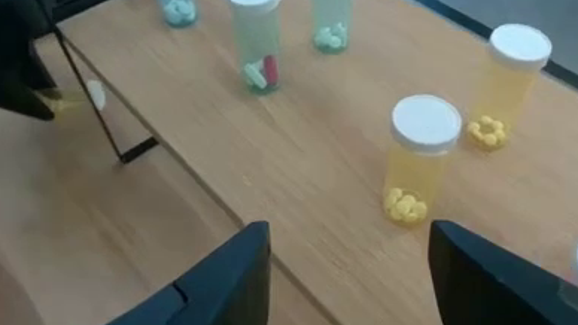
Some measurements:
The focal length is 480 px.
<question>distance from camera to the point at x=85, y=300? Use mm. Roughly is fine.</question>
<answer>364</answer>
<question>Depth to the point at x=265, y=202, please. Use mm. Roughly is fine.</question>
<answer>236</answer>
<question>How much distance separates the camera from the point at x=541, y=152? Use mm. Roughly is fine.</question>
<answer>249</answer>
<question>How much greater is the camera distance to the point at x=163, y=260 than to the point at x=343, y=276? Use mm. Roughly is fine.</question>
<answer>173</answer>
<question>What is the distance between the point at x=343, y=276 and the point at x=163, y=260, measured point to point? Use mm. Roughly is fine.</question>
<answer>213</answer>
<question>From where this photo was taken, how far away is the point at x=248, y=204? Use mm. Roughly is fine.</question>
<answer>236</answer>
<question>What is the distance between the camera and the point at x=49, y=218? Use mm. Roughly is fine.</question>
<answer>411</answer>
